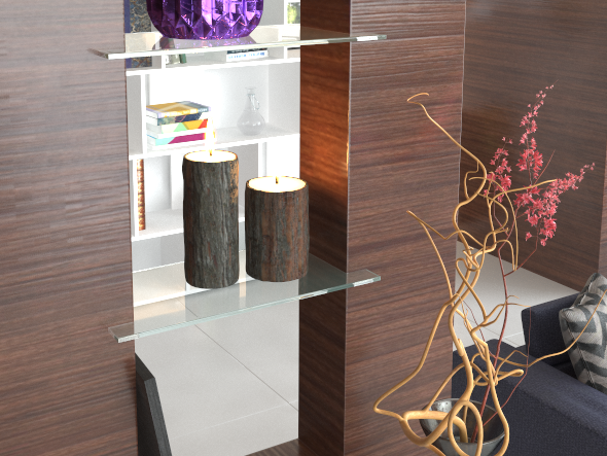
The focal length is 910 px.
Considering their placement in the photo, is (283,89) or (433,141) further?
(283,89)

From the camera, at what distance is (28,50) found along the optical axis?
840mm

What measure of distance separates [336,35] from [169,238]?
3.29 m

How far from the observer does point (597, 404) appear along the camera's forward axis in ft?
7.75

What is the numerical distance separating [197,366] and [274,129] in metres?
1.24

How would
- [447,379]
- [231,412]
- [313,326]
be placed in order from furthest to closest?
[231,412]
[313,326]
[447,379]

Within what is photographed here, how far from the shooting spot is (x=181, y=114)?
3922mm

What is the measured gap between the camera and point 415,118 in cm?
112

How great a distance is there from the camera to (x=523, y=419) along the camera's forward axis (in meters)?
2.46

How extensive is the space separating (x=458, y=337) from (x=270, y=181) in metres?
2.96

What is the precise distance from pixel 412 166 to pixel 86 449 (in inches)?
19.6

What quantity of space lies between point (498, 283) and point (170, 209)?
1.62m

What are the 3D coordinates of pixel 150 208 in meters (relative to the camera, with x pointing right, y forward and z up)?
(-0.72, 4.26, 0.09)

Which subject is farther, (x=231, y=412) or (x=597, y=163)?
(x=597, y=163)

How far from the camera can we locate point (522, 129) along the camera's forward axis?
4.52 metres

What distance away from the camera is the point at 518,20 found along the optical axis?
440cm

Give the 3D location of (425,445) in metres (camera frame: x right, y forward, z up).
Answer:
(0.12, 0.94, -0.21)

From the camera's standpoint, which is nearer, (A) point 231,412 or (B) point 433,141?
(B) point 433,141

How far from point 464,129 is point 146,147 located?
1863 mm

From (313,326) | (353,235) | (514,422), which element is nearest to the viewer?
(353,235)

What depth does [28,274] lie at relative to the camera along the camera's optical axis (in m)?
0.90

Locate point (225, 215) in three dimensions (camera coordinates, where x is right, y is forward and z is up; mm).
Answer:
(-89, 1046, 15)

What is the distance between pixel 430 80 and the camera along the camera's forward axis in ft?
3.66
